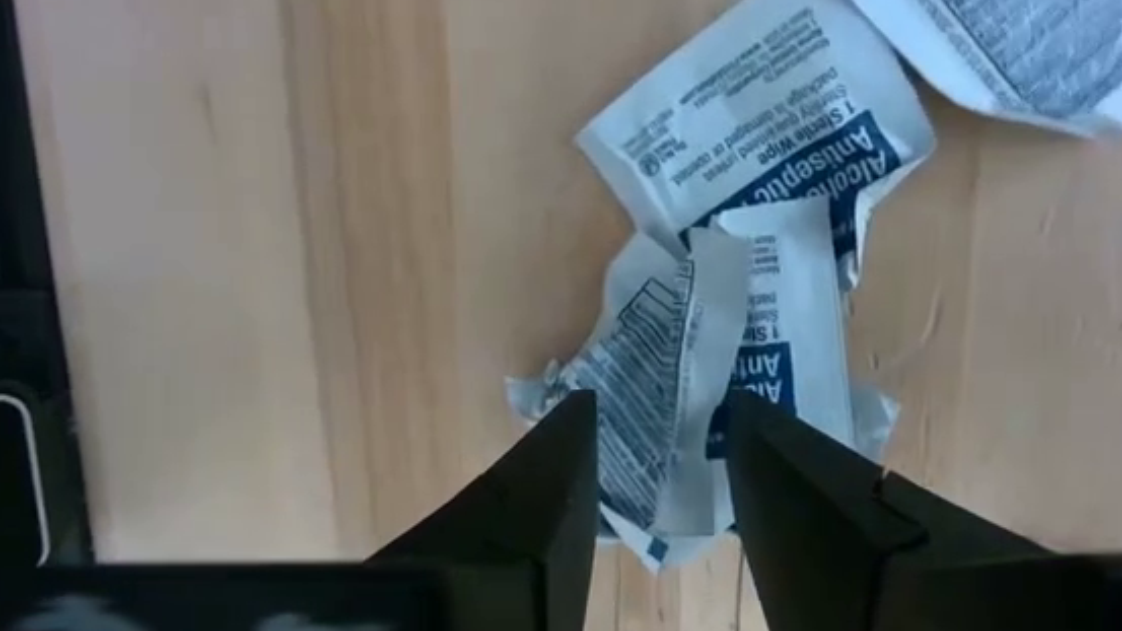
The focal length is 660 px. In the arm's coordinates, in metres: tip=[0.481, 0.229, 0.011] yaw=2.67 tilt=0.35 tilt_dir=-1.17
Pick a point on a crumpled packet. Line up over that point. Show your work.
Crumpled packet: at (767, 366)
Where the gripper would land: (676, 425)
Gap right in the image ≈ 0.015 m
Gap up in the image ≈ 0.011 m
Image right, in the arm's axes = (cos(yaw), sin(yaw)) = (cos(2.67), sin(2.67)) = (-0.891, 0.454)
Image up, in the arm's axes = (-sin(yaw), cos(yaw)) = (-0.454, -0.891)
Move = gap right × image right + gap up × image up = 0.015 × (-0.891, 0.454) + 0.011 × (-0.454, -0.891) = (-0.018, -0.003) m
New position = tip + move = (0.481, 0.229) + (-0.018, -0.003) = (0.463, 0.226) m
Length of the move = √((-0.018)² + (-0.003)²) = 0.018 m
Lined up already (within 0.02 m)? 0.018 < 0.02, so yes
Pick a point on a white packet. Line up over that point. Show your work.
White packet: at (782, 124)
Where the gripper would land: (676, 425)
Gap right in the image ≈ 0.015 m
Gap up in the image ≈ 0.048 m
Image right, in the arm's axes = (cos(yaw), sin(yaw)) = (cos(2.67), sin(2.67)) = (-0.891, 0.454)
Image up, in the arm's axes = (-sin(yaw), cos(yaw)) = (-0.454, -0.891)
Move = gap right × image right + gap up × image up = 0.015 × (-0.891, 0.454) + 0.048 × (-0.454, -0.891) = (-0.035, -0.036) m
New position = tip + move = (0.481, 0.229) + (-0.035, -0.036) = (0.446, 0.193) m
Length of the move = √((-0.035)² + (-0.036)²) = 0.050 m
Lined up already (within 0.02 m)? 0.050 ≥ 0.02, so no
